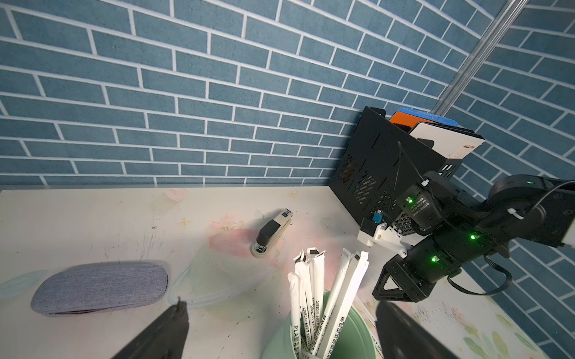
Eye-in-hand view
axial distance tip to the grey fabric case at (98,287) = 150 mm
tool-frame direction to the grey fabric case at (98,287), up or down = Down
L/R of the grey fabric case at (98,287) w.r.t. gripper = Left
